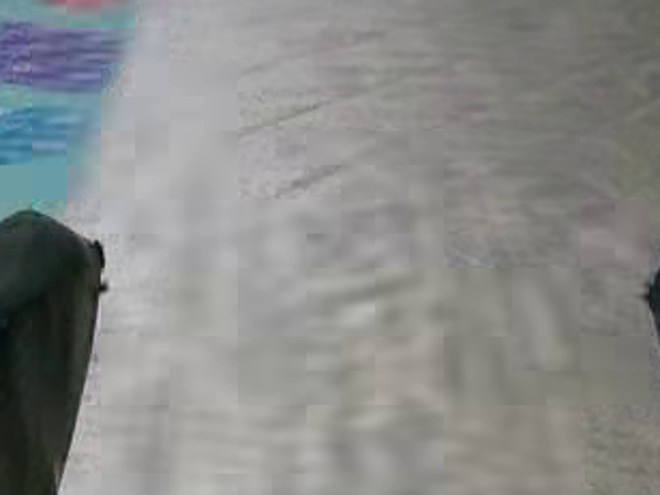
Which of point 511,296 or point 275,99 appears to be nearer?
point 511,296

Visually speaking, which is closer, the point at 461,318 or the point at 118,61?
the point at 461,318

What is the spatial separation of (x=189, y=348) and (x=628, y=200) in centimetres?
48.8

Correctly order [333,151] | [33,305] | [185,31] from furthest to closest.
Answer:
[185,31], [333,151], [33,305]

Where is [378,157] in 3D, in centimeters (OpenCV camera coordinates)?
(4.6, -8.6, 84.2)

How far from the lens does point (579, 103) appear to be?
40.37 inches

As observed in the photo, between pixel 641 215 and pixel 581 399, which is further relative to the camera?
pixel 641 215

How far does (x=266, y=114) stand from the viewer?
867 mm

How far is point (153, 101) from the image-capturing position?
0.846m

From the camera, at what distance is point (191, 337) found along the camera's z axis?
608 mm

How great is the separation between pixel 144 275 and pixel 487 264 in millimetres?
284

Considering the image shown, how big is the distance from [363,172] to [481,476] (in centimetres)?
34.2

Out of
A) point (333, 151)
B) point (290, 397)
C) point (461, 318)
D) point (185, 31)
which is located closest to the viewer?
point (290, 397)

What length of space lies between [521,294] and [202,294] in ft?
0.849

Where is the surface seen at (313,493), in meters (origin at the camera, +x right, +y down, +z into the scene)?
(-0.010, 0.147, 0.525)

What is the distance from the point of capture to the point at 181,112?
841 mm

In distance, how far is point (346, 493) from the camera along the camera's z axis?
52.9cm

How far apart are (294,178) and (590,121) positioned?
1.300 feet

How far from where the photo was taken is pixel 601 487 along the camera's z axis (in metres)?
0.570

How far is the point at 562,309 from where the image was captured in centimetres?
70.7

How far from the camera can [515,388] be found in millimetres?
625

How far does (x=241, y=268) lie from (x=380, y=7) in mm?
592

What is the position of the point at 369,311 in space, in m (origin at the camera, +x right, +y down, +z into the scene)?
(0.029, 0.049, 0.664)
